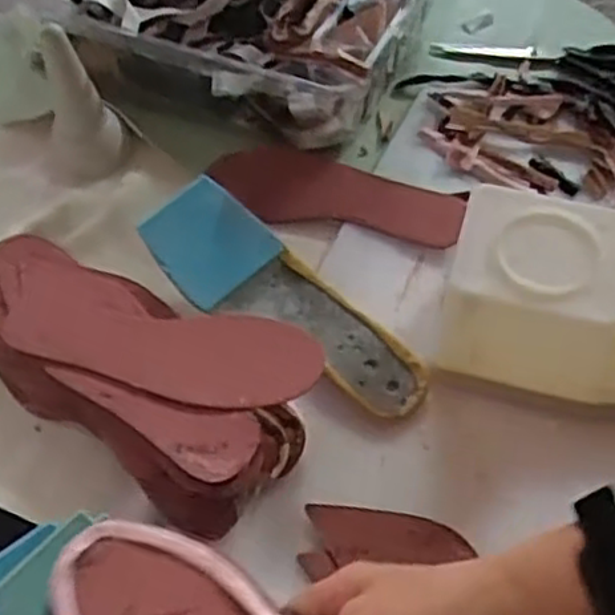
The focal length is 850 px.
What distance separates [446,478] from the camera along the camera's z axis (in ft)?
1.91

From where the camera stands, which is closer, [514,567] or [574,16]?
[514,567]

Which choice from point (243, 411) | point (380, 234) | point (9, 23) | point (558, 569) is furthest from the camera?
point (9, 23)

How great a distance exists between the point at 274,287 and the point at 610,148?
319 mm

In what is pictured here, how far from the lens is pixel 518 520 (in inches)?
22.08

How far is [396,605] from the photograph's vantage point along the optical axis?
38.4cm

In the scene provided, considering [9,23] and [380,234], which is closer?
[380,234]

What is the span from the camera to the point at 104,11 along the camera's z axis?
76.7cm

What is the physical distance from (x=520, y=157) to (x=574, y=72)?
0.397ft

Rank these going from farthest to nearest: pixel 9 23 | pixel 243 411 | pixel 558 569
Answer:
1. pixel 9 23
2. pixel 243 411
3. pixel 558 569

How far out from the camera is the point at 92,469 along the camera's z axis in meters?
0.60

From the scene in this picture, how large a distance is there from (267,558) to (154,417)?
0.12 metres

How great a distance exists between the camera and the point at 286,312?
2.154 feet

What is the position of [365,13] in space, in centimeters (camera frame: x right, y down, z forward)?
(4.9, -24.7, 70.8)

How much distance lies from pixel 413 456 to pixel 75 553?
0.25 m

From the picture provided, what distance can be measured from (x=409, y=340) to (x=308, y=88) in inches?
8.68

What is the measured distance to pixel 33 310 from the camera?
62.1 cm

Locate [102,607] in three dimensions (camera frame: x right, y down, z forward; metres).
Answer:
(-0.103, 0.152, 0.431)

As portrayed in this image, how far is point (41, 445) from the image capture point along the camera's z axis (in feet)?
2.03

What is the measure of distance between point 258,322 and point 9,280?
0.20 metres

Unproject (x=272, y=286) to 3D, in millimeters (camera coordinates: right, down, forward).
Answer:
(-28, -17, 679)

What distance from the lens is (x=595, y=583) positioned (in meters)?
0.36

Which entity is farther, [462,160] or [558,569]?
[462,160]
